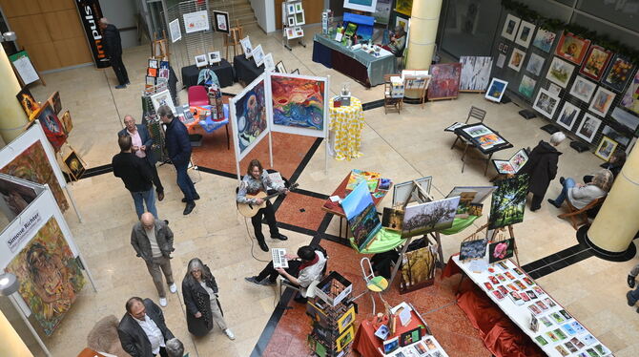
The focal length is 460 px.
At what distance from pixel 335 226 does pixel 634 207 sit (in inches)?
184

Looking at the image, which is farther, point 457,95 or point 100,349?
point 457,95

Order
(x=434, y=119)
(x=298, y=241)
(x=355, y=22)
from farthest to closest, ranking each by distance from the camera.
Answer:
1. (x=355, y=22)
2. (x=434, y=119)
3. (x=298, y=241)

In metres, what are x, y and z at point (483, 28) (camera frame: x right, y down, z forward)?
(4.42, -4.06, 12.41)

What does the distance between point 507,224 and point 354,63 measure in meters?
7.21

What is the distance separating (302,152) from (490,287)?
197 inches

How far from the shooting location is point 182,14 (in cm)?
1180

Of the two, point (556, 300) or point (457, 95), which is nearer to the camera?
point (556, 300)

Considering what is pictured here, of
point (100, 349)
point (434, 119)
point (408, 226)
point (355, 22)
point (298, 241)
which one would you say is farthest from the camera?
point (355, 22)

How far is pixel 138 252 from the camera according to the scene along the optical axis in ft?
19.9

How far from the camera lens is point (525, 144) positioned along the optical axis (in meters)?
10.3

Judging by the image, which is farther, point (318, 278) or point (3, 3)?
point (3, 3)

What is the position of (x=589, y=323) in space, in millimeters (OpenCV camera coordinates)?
(3885, 2076, 6594)

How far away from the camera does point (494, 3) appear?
11820 millimetres

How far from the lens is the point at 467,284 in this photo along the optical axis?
682cm

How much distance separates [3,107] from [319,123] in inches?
211

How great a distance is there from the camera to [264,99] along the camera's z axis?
27.9ft

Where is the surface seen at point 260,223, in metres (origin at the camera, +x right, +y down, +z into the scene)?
(-0.93, 0.72, 7.26)

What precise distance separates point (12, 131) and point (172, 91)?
11.2ft

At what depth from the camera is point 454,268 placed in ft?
22.0

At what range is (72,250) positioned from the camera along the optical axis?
20.6 feet

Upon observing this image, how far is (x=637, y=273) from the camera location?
6816 mm

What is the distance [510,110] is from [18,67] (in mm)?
12271
